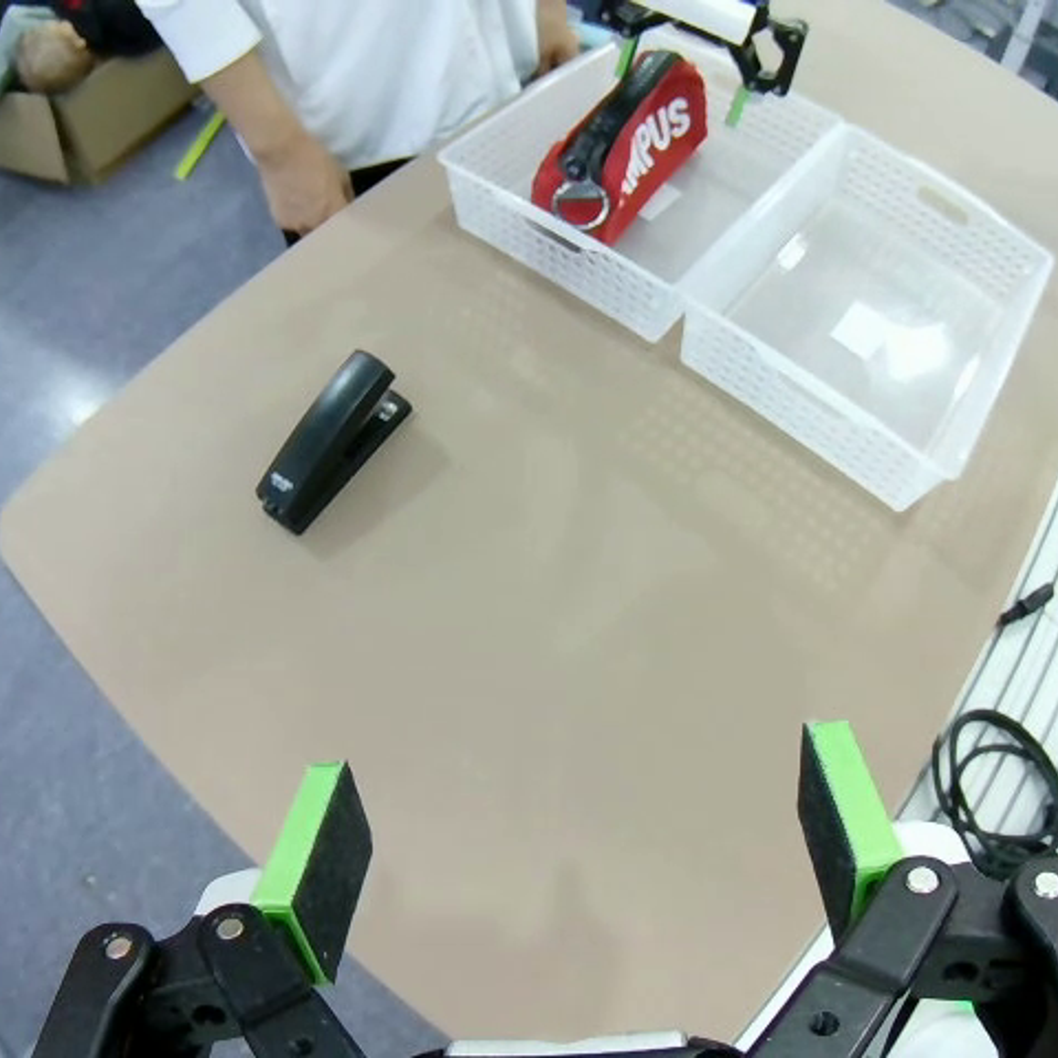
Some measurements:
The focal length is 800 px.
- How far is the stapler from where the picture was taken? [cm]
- About 48.1 cm.
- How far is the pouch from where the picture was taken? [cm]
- About 54.1 cm.
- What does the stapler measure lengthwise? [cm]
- About 11.9 cm.
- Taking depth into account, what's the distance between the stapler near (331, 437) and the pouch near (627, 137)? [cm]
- About 31.5 cm.
